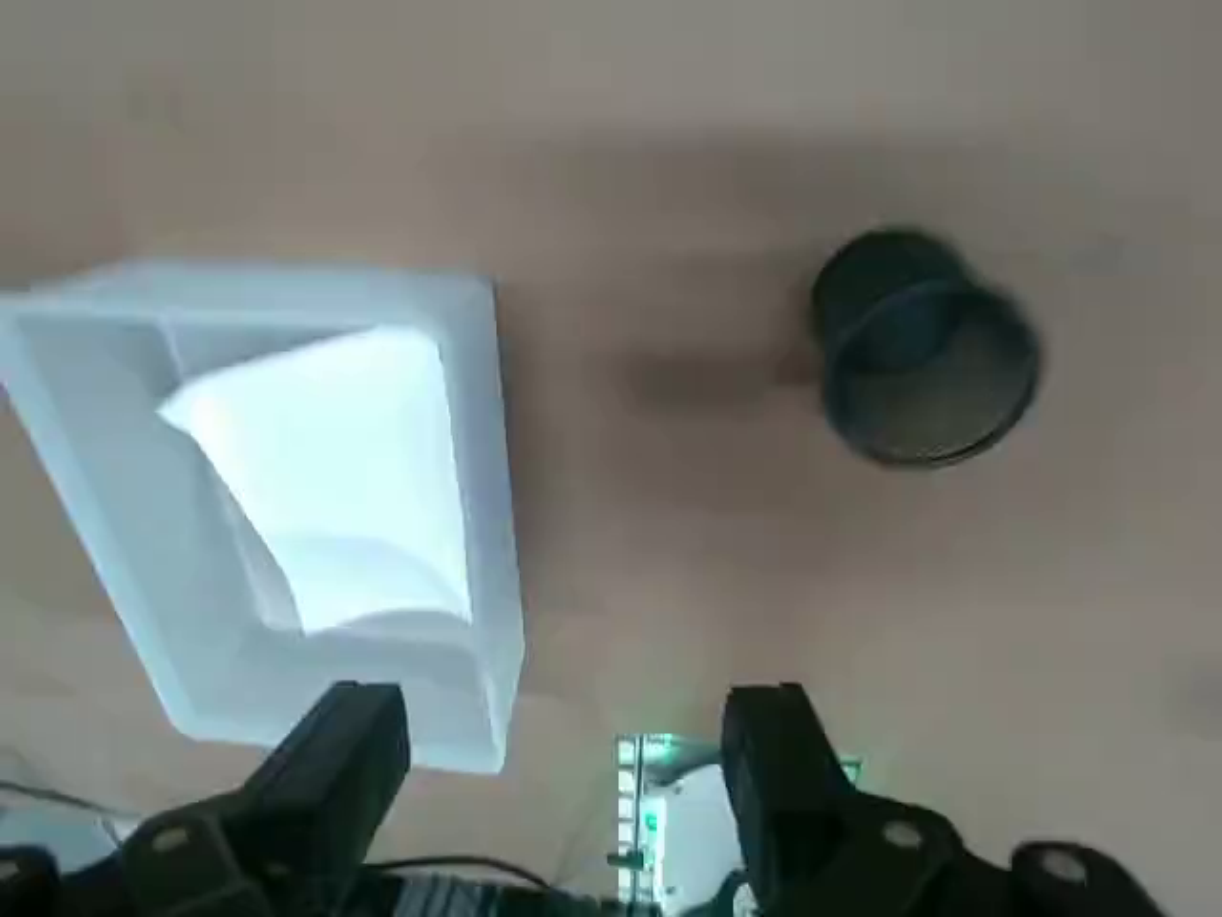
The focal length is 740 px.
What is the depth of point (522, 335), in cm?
43.6
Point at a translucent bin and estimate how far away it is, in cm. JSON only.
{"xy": [489, 495], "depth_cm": 42.9}
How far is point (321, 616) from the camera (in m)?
0.577
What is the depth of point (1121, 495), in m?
0.440
